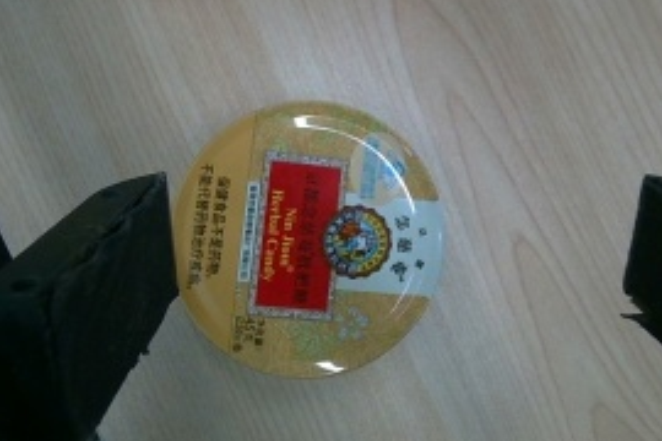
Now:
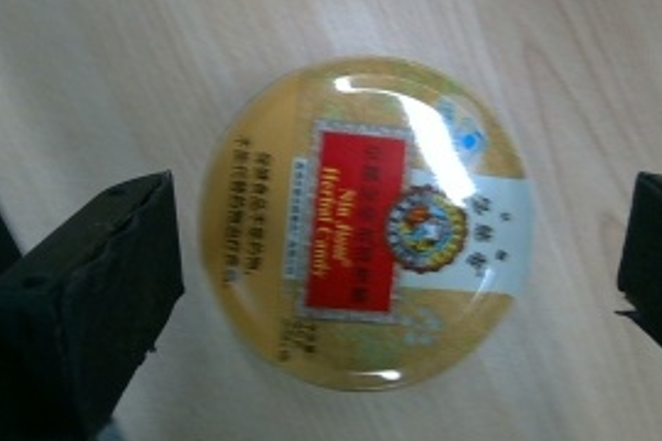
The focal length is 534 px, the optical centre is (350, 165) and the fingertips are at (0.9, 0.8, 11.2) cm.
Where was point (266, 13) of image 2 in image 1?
[230, 64]
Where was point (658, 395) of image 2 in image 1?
[566, 393]
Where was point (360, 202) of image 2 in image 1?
[302, 219]
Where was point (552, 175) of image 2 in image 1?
[471, 200]
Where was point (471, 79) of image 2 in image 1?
[402, 121]
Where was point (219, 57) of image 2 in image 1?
[190, 100]
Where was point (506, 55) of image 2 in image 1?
[431, 101]
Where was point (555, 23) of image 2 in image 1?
[471, 75]
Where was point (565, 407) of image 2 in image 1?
[485, 402]
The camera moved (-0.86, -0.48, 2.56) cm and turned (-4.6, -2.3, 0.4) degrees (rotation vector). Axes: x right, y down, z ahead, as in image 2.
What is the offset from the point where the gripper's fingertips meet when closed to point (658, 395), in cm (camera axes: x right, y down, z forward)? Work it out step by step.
In image 1: (566, 393)
Lens distortion: small
With the camera's turn undone = (566, 393) rotated by (4.6, 2.3, -0.4) degrees = (586, 346)
Shift in x = 586 - 658 = -72 px
Pixels from centre = 586 - 350 = 236 px
Depth = (focal length * move right - pixels from centre * move ahead) / shift = (534 * (-0.86) - 236 * 2.56) / (-72) = (-459.24 - 604.16) / (-72) = -1063.4 / (-72) = 14.8 cm
Right of the camera = (x - centre x) * depth / focal length = (658 - 350) * 14.8 / 534 = 8.5 cm
Down from the camera = (y - centre y) * depth / focal length = (395 - 165) * 14.8 / 534 = 6.4 cm
Offset = (right, down, depth) - fingertips = (8.5, 6.4, 14.8) - (0.9, 0.8, 11.2) = (7.6, 5.6, 3.6) cm
Between the fingers? no
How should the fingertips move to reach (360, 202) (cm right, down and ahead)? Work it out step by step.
In image 1: (302, 219)
Lens distortion: small
With the camera's turn undone = (302, 219) rotated by (4.6, 2.3, -0.4) degrees = (324, 176)
Shift in x = 324 - 360 = -36 px
Pixels from centre = 324 - 350 = -26 px
Depth = (focal length * move right - pixels from centre * move ahead) / shift = (534 * (-0.86) - (-26) * 2.56) / (-36) = (-459.24 - (-66.56)) / (-36) = -392.68 / (-36) = 10.9 cm
Right of the camera = (x - centre x) * depth / focal length = (360 - 350) * 10.9 / 534 = 0.2 cm
Down from the camera = (y - centre y) * depth / focal length = (202 - 165) * 10.9 / 534 = 0.8 cm
Offset = (right, down, depth) - fingertips = (0.2, 0.8, 10.9) - (0.9, 0.8, 11.2) = (-0.7, 0.0, -0.3) cm
Between the fingers? yes
